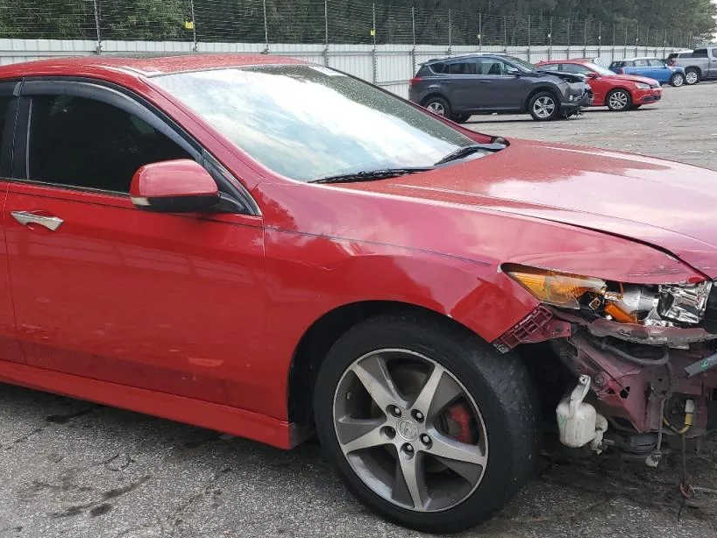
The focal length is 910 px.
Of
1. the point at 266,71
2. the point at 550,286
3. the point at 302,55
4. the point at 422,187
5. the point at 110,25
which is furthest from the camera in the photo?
the point at 302,55

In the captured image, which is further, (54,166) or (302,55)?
(302,55)

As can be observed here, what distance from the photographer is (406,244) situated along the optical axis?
2921 mm

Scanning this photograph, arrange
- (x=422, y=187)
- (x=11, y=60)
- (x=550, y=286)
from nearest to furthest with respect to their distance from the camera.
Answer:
1. (x=550, y=286)
2. (x=422, y=187)
3. (x=11, y=60)

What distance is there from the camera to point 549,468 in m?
3.57

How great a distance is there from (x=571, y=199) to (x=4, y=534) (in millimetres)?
2284

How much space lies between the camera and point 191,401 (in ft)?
11.4

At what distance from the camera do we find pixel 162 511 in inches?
129

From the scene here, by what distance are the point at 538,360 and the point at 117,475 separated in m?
1.72

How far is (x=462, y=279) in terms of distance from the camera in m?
2.81

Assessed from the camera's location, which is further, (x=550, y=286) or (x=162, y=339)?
(x=162, y=339)

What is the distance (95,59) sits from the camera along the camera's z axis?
383 centimetres

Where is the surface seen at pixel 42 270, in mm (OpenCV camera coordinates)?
(-1305, 5, 3692)

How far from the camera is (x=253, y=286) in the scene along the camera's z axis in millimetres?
3179

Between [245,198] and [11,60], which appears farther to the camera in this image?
[11,60]

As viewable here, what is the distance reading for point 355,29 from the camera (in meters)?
30.9

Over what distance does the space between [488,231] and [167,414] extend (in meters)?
1.52

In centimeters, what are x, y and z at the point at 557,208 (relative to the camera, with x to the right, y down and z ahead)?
(64, -20, 301)

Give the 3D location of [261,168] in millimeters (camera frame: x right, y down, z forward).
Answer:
(-350, -362, 3285)

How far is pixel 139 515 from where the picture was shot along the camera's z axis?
10.7 feet

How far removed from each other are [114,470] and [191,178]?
1288 mm

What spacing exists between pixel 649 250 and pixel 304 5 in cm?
2801

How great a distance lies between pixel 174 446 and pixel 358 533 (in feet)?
3.54
